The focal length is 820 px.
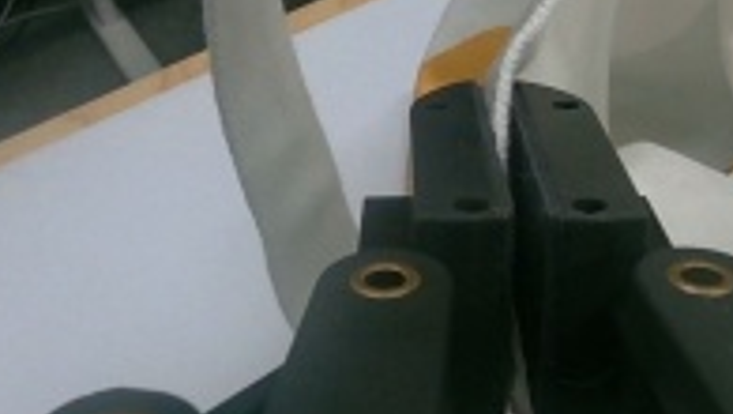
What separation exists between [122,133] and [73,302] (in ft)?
0.35

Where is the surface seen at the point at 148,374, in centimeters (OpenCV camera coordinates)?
(-7.9, 6.1, 31.2)

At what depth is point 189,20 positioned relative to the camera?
1.77 metres

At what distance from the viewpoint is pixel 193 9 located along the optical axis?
70.82 inches

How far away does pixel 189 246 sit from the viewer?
35.5 cm

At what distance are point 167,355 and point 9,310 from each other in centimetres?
7.7

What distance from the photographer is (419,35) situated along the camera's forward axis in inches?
17.49

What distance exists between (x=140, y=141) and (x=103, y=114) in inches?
2.03

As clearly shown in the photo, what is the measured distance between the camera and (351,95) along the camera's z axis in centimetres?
41.5

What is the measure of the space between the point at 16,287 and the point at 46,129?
0.387 feet

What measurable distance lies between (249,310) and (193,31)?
1500mm

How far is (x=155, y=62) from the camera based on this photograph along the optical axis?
5.382 ft

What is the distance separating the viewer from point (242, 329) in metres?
0.32

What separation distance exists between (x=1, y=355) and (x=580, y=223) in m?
0.30

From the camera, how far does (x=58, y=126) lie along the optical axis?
451mm

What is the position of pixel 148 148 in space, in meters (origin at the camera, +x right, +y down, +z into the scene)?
(-0.105, -0.029, 0.408)

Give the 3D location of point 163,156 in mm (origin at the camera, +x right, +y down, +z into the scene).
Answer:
(-96, -25, 402)

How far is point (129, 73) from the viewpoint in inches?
64.05
